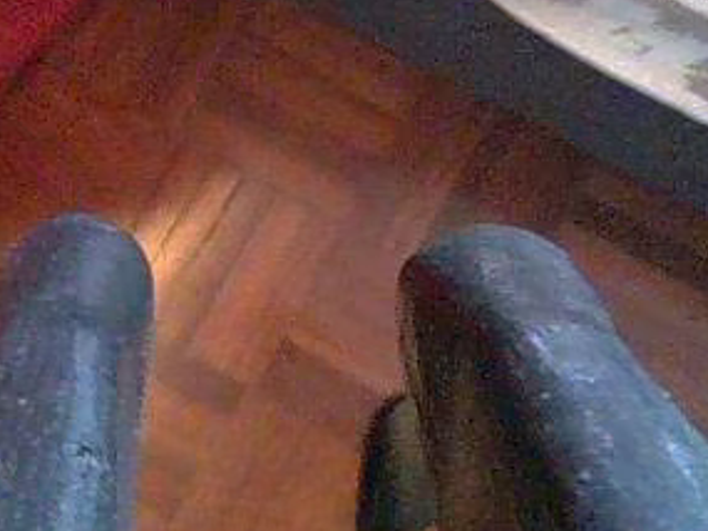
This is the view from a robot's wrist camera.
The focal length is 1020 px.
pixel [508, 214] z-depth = 66.2 cm
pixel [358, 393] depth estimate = 65.5 cm
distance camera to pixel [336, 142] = 65.9 cm
